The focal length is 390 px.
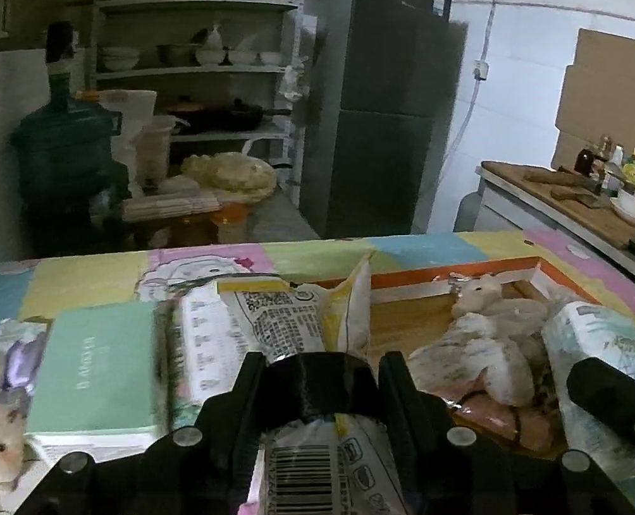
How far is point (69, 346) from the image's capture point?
0.168 m

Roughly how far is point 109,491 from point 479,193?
166.2 centimetres

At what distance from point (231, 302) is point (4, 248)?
0.834 m

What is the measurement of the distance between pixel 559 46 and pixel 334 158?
124.5 centimetres

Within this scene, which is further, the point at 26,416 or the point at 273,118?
the point at 273,118

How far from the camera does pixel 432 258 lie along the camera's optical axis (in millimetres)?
433

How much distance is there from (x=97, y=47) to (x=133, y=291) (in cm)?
168.8

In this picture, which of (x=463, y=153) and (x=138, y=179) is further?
(x=463, y=153)

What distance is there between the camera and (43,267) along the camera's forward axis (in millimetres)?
335

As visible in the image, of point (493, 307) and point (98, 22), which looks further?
point (98, 22)

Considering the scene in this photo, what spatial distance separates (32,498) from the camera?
5.0 cm

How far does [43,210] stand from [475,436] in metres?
1.003

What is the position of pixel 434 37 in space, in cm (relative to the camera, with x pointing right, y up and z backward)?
(59.0, 113.0, -169.8)

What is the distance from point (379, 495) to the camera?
8.0cm

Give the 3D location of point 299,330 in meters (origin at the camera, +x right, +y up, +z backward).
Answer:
(-0.006, -0.023, -0.121)

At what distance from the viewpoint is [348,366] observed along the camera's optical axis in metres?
0.108

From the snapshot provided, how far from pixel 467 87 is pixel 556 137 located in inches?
26.05

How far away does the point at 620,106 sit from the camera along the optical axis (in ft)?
3.539

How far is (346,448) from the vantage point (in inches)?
3.49

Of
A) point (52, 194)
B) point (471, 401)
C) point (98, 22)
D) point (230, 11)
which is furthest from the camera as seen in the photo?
point (230, 11)

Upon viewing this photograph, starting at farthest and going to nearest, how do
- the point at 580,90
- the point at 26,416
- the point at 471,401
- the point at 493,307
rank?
the point at 580,90
the point at 493,307
the point at 471,401
the point at 26,416

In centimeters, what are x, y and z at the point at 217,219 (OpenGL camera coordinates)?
(-25.2, 9.5, -95.5)

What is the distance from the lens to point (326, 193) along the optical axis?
202.4 cm
